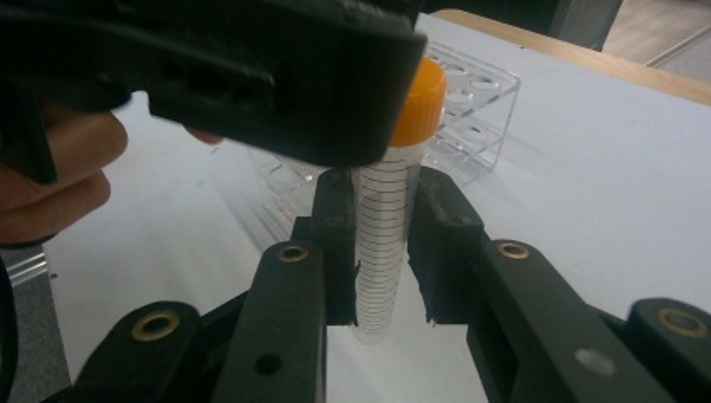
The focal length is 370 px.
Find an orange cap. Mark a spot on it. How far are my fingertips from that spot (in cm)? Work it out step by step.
Where the fingertips would meet: at (384, 222), depth ~ 11.2 cm
Orange cap: at (418, 121), depth ~ 7.0 cm
Ahead = object depth - fingertip depth = 7.0 - 11.2 = -4.2 cm
Right of the fingertips ~ 0.3 cm
Down from the fingertips ~ -2.2 cm
Distance = sqrt(ahead**2 + right**2 + down**2) = sqrt((-4.2)**2 + 0.3**2 + (-2.2)**2) = 4.8 cm
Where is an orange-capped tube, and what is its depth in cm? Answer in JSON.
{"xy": [386, 178], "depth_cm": 8.1}
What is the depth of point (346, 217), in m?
0.079
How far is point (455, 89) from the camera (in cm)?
21.7
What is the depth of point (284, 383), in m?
0.046
